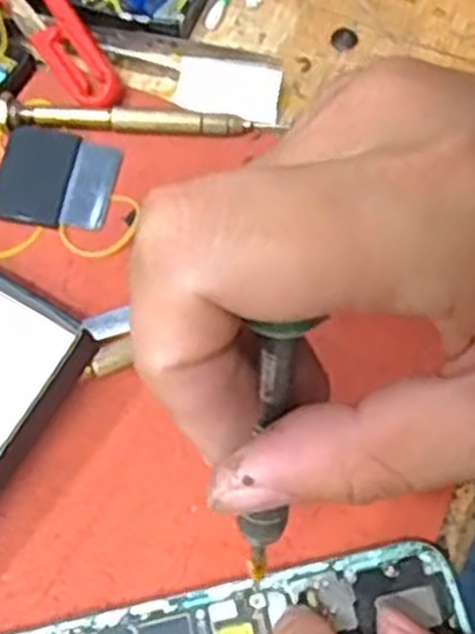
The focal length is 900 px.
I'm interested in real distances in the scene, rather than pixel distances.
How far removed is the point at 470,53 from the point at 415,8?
0.031 m

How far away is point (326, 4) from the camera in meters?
0.368

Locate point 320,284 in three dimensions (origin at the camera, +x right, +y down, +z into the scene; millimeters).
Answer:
(13, -5, 136)

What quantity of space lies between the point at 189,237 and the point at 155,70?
234 millimetres

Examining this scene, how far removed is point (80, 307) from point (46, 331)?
25 millimetres

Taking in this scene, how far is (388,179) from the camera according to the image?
137mm

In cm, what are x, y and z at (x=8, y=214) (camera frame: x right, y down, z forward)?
(-8.1, -3.6, 31.9)

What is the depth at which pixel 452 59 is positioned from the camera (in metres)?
0.352

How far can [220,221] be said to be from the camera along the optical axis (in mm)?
134

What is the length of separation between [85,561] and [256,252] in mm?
165

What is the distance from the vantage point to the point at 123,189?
12.86 inches

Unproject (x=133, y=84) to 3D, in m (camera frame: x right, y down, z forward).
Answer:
(-0.041, -0.092, 0.355)

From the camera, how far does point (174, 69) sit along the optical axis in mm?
350

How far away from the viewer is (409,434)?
0.169 metres

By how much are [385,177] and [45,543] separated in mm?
181

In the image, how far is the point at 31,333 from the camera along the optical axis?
0.283 m

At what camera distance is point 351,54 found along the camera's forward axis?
356mm

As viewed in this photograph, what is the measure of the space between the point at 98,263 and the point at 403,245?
0.192 metres
